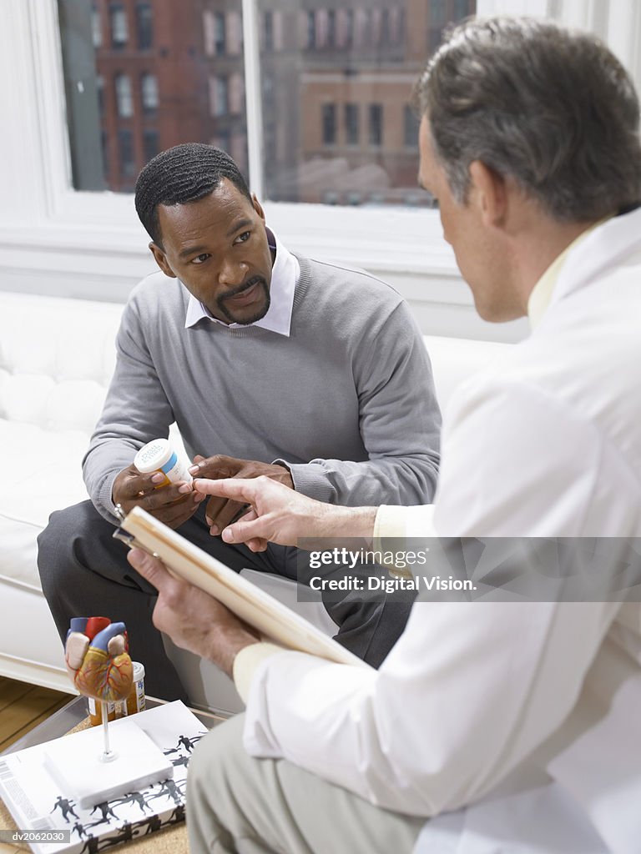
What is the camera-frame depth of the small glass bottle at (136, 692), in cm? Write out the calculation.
Edges: (141, 664), (125, 716)
Real size parallel to the image plane: about 8.5 cm
Apparent size = sqrt((141 - 125)^2 + (716 - 664)^2) = 54 px
Focal length: about 960 px
Distance = focal length * real size / apparent size = 960 * 8.5 / 54 = 151.1 cm
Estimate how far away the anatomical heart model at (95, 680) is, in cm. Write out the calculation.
Edges: (87, 617), (113, 759)
Real size parallel to the image plane: about 20.1 cm
Apparent size = sqrt((113 - 87)^2 + (759 - 617)^2) = 144 px
Distance = focal length * real size / apparent size = 960 * 20.1 / 144 = 134.0 cm
